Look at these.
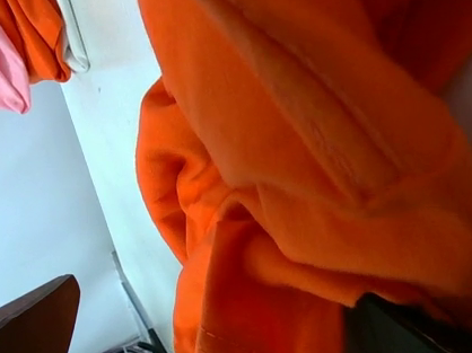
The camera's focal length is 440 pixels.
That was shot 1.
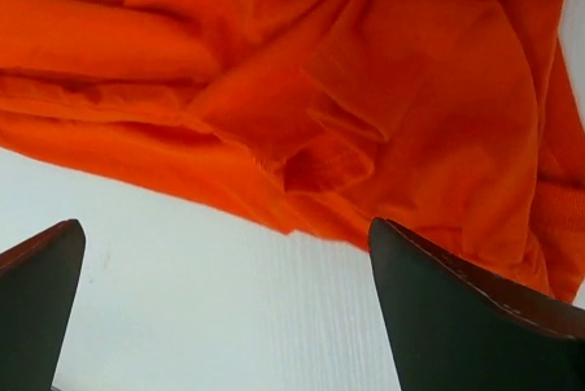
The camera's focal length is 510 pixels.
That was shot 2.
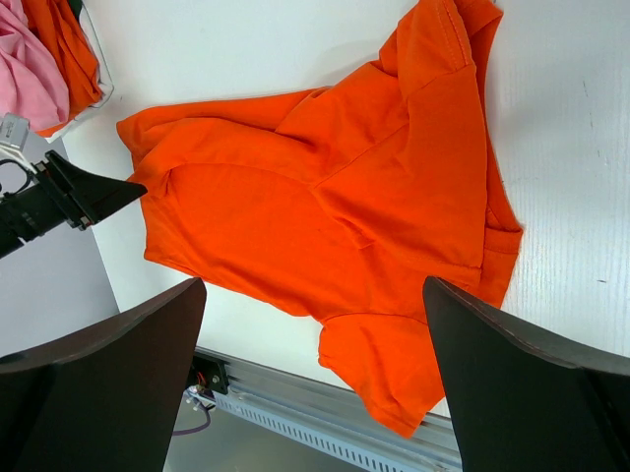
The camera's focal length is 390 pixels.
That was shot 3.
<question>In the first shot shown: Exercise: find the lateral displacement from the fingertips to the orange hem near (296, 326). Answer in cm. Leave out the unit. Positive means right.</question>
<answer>+2.6</answer>
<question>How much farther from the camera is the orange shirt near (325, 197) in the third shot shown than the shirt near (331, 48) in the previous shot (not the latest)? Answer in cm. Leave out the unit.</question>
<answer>20.2</answer>
